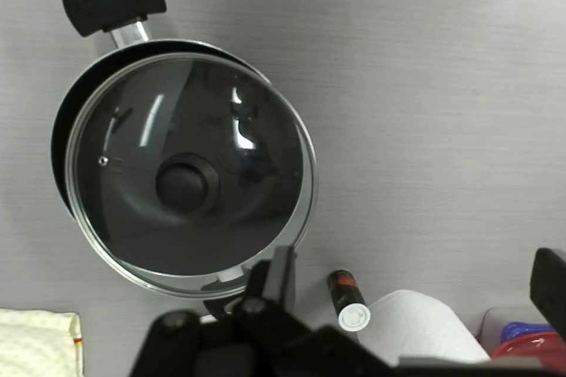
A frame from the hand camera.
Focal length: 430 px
* **point-to-point distance the bench near x=453, y=148–the black pot near x=80, y=97:** 434 mm
* **the small jar near x=343, y=289 span across:** 39 mm
* **farther from lens, the black pot near x=80, y=97 or the small jar near x=343, y=289:** the small jar
